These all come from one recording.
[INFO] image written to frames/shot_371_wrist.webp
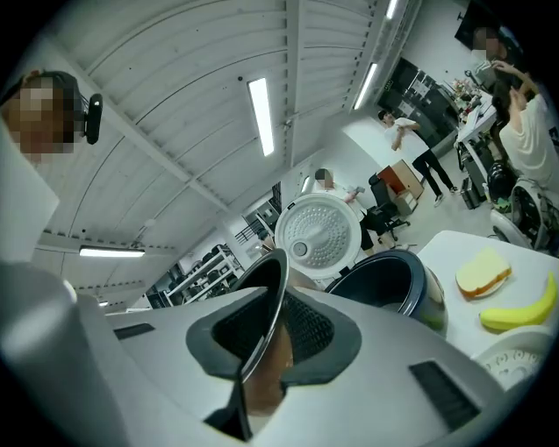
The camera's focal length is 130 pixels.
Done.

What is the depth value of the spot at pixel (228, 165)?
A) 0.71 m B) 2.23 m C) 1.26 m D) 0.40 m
B) 2.23 m
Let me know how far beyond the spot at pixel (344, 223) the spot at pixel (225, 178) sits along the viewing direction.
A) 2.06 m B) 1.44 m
A) 2.06 m
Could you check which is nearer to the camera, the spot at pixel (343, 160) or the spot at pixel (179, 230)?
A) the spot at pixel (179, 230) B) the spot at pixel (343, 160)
A) the spot at pixel (179, 230)
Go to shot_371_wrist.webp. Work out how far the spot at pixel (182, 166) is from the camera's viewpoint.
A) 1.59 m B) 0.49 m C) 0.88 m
A) 1.59 m
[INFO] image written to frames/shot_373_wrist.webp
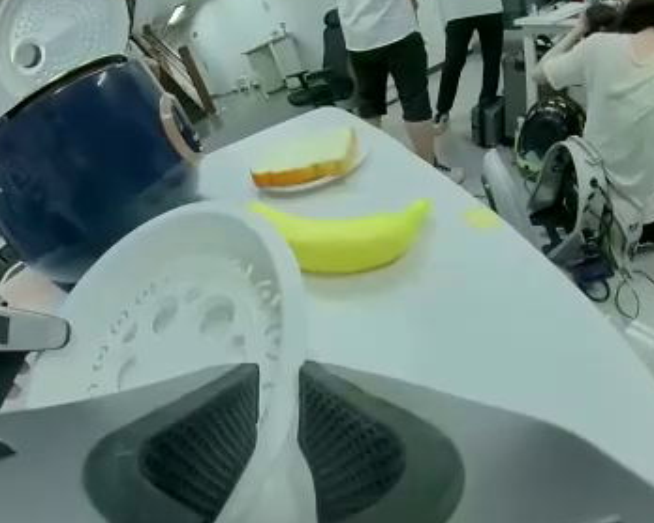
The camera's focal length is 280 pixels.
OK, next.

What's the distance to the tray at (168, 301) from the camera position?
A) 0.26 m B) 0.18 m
B) 0.18 m
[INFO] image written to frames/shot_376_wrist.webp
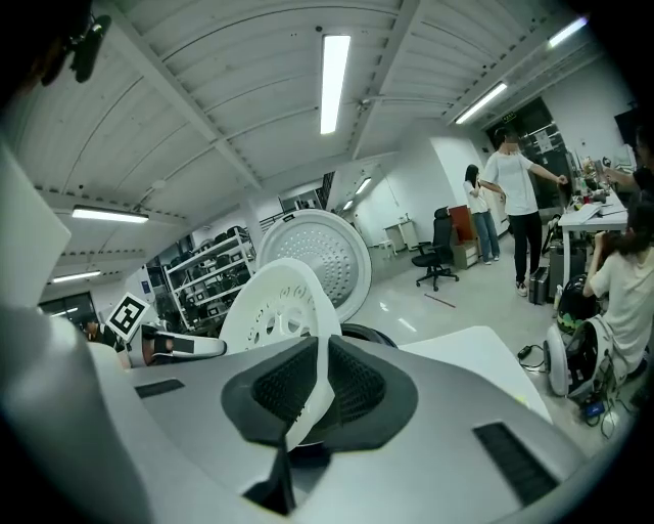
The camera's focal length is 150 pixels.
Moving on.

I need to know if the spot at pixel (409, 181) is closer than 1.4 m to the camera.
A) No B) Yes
A) No
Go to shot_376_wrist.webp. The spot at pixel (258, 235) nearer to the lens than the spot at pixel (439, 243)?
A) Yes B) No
B) No
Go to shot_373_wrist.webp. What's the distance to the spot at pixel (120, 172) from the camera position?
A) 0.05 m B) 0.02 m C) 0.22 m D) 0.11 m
C) 0.22 m
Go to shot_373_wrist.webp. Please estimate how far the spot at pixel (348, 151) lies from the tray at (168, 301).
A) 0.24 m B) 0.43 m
A) 0.24 m
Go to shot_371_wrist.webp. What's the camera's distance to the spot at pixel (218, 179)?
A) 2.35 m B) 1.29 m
A) 2.35 m
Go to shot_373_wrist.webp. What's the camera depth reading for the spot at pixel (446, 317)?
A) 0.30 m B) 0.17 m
B) 0.17 m
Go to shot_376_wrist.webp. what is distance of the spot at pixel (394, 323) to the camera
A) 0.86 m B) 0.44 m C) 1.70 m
C) 1.70 m
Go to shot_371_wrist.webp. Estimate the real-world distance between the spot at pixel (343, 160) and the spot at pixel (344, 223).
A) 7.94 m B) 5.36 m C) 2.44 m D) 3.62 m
D) 3.62 m
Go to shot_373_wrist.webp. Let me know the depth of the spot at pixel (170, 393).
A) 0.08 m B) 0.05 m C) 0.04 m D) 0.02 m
A) 0.08 m
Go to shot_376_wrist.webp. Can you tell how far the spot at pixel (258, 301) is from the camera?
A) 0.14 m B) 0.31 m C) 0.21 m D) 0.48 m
C) 0.21 m
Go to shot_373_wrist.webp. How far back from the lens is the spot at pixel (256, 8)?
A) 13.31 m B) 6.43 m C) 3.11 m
C) 3.11 m
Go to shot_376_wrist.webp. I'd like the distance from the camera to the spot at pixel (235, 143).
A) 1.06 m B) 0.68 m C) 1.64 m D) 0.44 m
C) 1.64 m
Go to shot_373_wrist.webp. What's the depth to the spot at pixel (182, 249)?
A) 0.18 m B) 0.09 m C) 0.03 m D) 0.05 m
A) 0.18 m
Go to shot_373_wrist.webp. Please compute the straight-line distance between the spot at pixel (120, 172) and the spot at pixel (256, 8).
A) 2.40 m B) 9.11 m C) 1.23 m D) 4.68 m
D) 4.68 m
